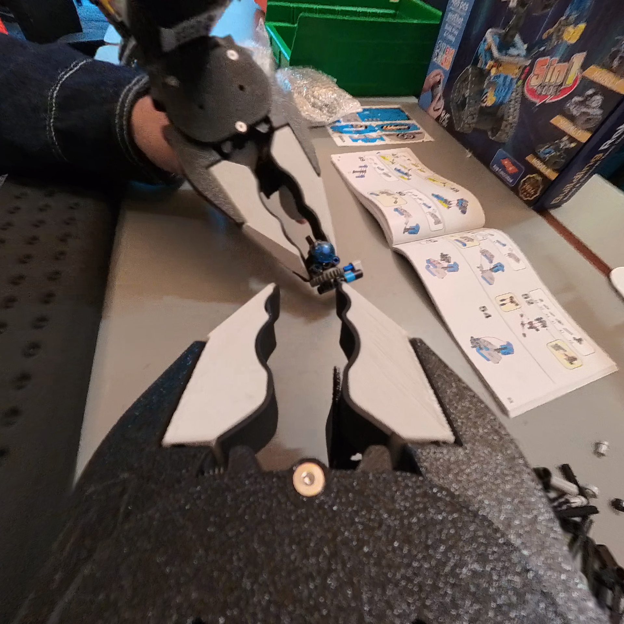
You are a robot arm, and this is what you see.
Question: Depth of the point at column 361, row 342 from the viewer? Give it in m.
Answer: It's about 0.093 m away.

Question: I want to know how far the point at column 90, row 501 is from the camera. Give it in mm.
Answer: Depth: 52 mm.

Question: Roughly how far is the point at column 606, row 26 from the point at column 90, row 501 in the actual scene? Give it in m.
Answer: I get 0.475 m.

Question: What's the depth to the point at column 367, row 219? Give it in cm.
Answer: About 30.8 cm from the camera.

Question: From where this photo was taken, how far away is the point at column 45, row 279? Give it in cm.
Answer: Looks like 20.1 cm.

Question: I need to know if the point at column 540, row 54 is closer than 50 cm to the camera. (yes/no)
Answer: yes

